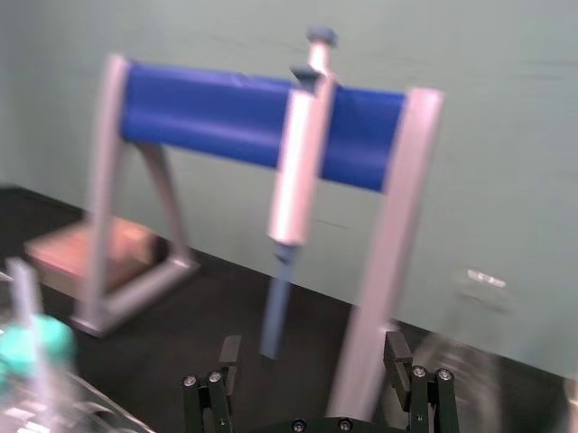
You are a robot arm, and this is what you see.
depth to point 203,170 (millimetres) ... 860
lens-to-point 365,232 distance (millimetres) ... 722
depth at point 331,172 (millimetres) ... 267
